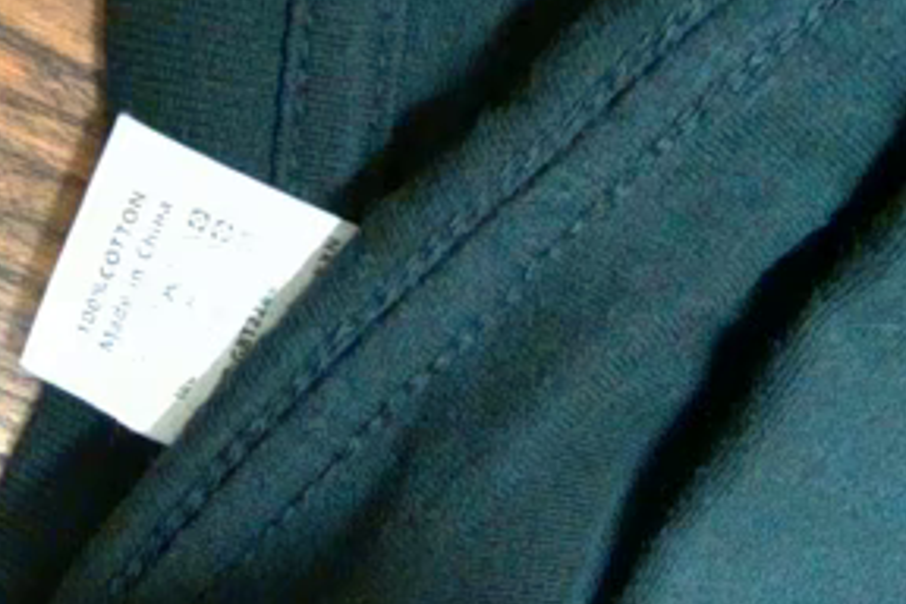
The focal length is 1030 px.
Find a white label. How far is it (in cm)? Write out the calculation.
Pixel: (177, 272)
Opposite edges: (115, 420), (235, 174)
Apparent size = sqrt((235 - 115)**2 + (420 - 174)**2) = 274 px
Actual size ~ 2.7 cm
Depth = focal length * actual size / apparent size = 1030 * 2.7 / 274 = 10.1 cm
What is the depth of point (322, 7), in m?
0.096
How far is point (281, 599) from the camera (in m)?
0.109
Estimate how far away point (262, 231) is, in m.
0.098
